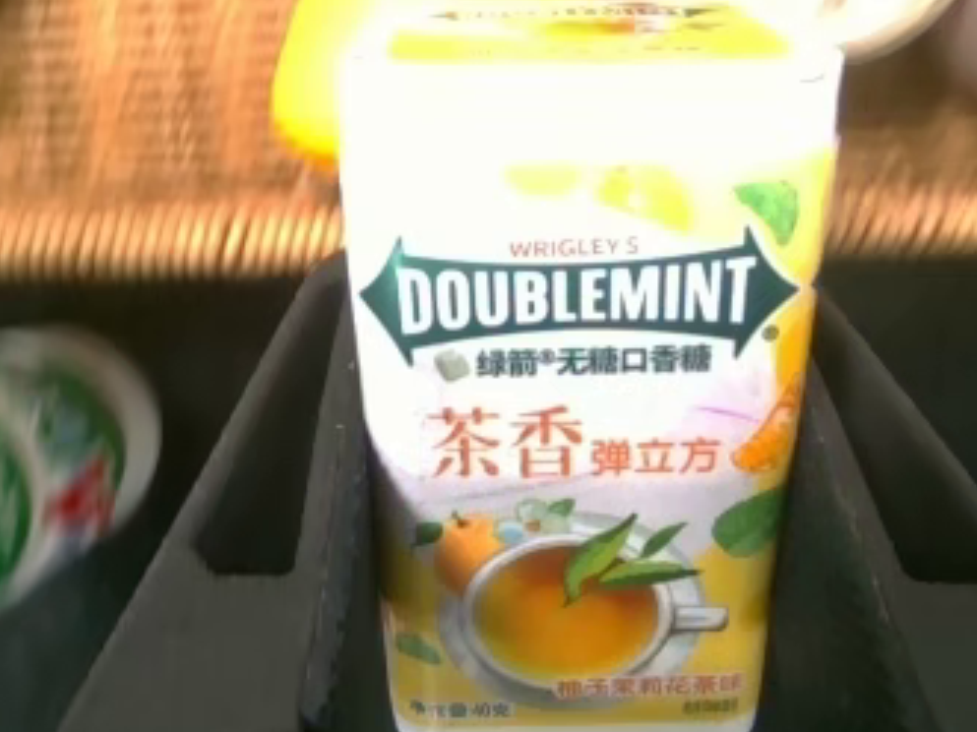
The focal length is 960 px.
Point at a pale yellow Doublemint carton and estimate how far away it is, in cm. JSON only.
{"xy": [588, 137], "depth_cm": 7.6}
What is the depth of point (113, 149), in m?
0.229
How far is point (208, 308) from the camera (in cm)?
23.4
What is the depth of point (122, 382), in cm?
22.4
